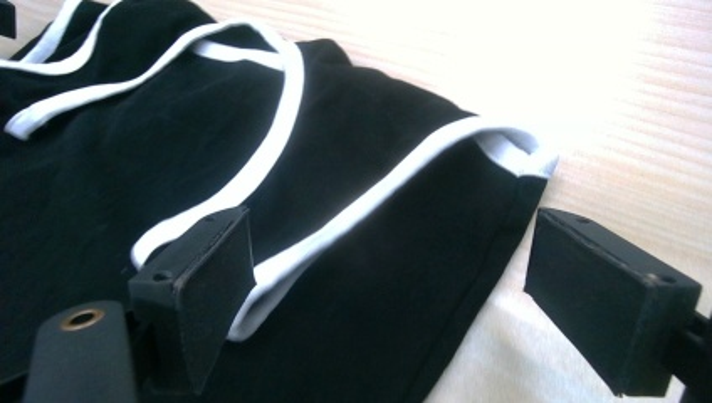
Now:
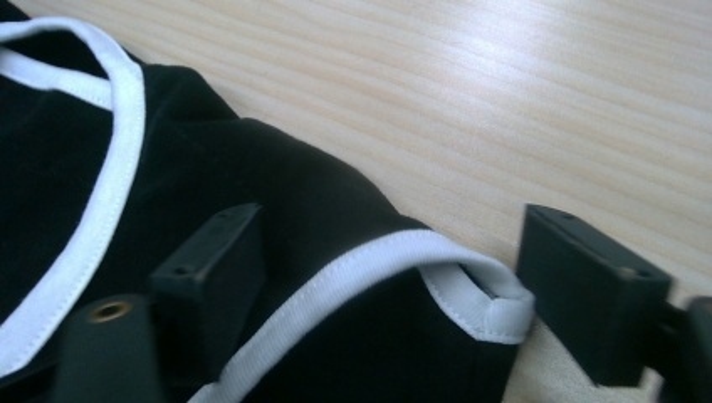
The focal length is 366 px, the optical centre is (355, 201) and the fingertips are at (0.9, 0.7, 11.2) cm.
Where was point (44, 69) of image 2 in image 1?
[234, 50]
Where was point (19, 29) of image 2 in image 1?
[218, 27]
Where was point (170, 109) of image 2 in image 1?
[316, 61]
